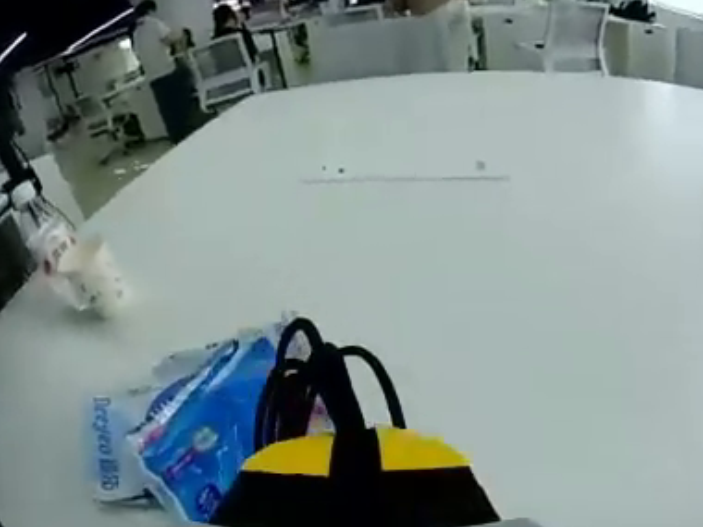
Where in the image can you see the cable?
(317, 374)

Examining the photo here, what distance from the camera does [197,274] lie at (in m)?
0.427

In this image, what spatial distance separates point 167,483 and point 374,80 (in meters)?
1.020

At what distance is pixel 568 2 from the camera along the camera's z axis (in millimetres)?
1650

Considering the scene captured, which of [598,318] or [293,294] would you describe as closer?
[598,318]

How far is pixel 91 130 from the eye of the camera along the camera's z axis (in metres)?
3.912

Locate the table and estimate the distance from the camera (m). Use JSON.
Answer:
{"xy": [622, 304], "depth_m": 0.277}

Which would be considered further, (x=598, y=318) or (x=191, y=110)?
(x=191, y=110)

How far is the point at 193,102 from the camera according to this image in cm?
336.5

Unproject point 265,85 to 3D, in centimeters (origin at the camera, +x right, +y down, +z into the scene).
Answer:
(-72.7, -151.2, 304.2)

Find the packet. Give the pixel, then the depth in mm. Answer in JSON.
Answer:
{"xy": [193, 416], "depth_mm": 237}

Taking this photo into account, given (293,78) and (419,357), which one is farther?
(293,78)

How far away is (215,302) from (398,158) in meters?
0.335

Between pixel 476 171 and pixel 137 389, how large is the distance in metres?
0.465

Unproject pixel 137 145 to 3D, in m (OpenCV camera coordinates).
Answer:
(-2.547, -1.409, 4.034)

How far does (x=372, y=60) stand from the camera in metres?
1.093

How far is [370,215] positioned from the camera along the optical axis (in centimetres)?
45.2

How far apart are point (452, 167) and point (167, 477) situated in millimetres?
479

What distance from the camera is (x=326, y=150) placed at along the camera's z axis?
2.068 feet

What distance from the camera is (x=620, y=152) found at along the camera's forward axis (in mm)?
471
